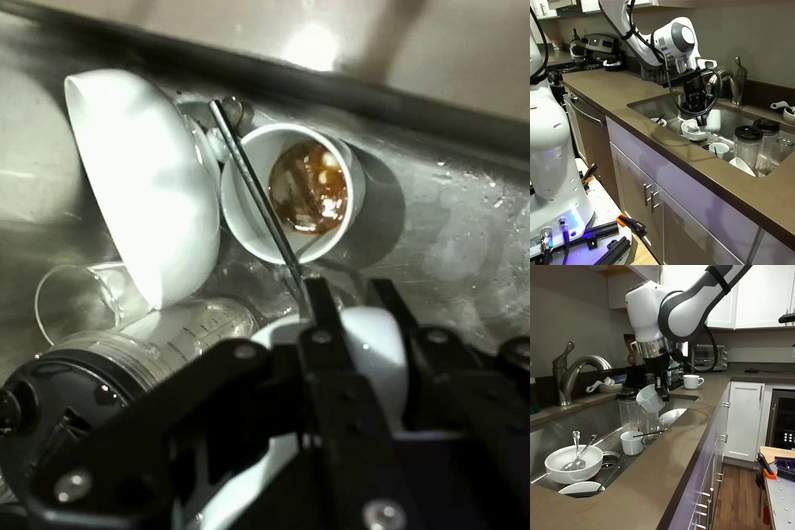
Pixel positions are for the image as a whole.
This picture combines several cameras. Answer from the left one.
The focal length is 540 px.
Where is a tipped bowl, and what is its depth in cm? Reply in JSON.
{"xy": [149, 191], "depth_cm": 30.2}
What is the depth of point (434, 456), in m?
0.092
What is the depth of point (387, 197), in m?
0.385
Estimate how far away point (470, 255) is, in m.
0.372
